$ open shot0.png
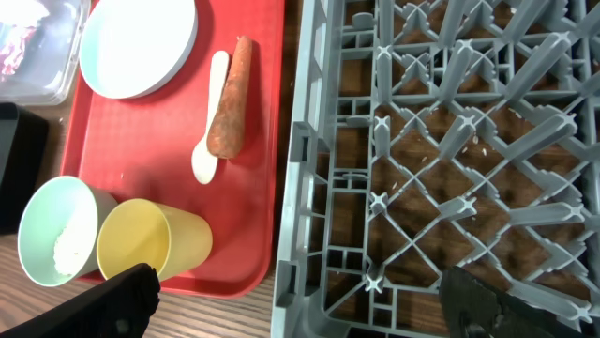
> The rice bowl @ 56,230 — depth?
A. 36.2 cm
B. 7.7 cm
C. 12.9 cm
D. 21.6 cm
A
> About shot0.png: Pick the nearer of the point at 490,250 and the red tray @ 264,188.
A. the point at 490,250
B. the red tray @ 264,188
A
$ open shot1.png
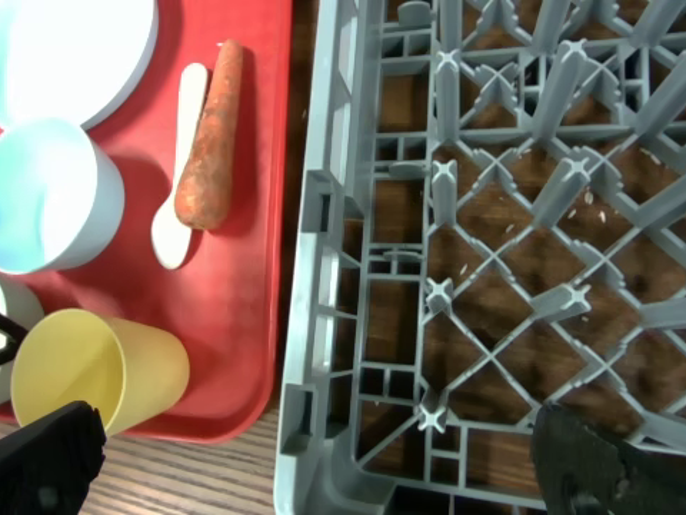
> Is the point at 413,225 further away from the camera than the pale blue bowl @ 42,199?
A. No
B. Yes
A
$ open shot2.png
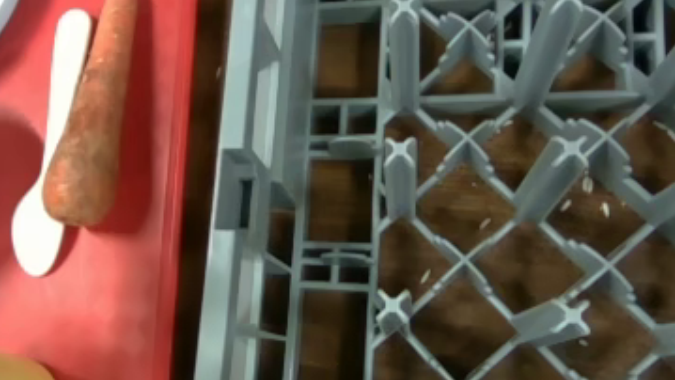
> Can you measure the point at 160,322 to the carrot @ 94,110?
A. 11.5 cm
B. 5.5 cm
A
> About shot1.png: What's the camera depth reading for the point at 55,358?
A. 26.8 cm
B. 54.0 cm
A
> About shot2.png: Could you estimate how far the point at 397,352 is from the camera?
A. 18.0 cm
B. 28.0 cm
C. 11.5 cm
B
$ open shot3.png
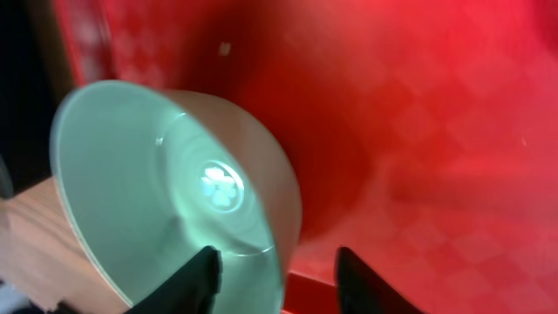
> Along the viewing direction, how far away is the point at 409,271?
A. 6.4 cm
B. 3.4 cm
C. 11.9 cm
C
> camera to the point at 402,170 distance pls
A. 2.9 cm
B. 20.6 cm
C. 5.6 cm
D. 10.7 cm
D
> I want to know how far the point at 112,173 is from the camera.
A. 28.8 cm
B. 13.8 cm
B
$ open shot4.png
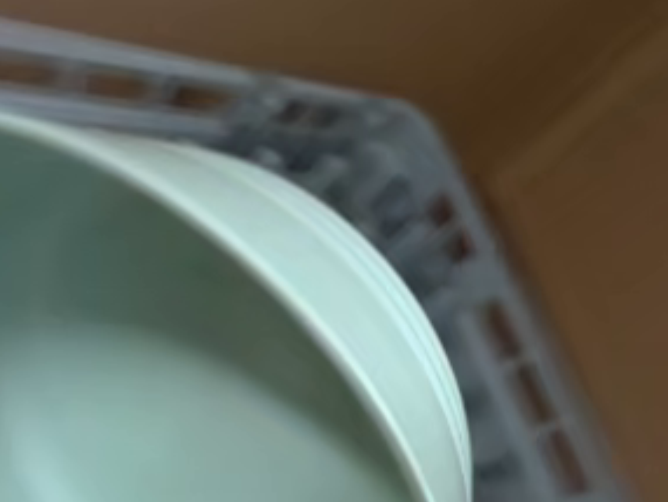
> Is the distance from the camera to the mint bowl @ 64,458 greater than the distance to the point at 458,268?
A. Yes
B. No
B
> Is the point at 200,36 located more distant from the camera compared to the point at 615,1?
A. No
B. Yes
A
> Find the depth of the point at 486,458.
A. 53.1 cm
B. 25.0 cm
A
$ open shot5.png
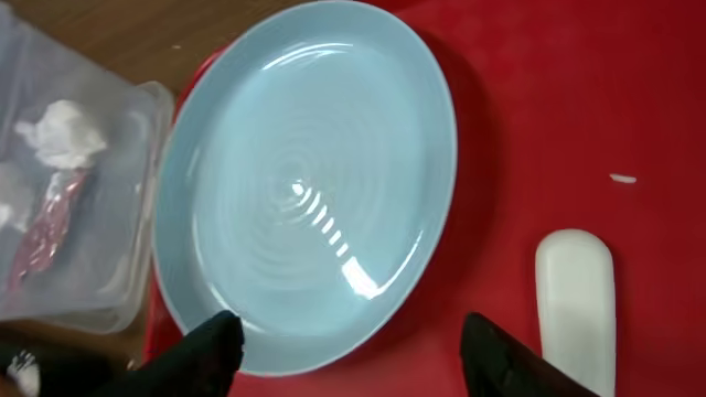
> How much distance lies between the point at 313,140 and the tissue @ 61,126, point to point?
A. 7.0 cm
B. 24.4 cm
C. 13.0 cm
B
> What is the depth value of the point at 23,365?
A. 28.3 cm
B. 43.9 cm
A
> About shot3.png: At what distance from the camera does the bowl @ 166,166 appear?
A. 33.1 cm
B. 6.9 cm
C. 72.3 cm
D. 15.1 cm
D
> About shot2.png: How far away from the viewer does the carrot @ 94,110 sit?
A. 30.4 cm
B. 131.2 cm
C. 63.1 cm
A
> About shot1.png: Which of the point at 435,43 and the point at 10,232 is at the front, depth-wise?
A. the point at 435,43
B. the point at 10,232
A
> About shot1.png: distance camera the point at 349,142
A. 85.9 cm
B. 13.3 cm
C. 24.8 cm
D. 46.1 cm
C
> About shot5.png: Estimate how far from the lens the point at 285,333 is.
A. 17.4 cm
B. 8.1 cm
A
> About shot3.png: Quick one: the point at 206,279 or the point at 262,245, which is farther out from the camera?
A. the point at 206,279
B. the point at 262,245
B
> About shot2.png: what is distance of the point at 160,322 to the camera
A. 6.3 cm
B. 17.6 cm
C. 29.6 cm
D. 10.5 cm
C
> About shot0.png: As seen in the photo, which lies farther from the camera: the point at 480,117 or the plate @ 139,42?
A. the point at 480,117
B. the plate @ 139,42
B
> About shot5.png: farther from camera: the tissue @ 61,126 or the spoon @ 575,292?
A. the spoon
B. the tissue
B
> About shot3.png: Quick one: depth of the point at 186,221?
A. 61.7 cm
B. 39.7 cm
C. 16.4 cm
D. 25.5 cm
C
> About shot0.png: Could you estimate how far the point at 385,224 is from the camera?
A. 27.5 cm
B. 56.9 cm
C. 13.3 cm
A
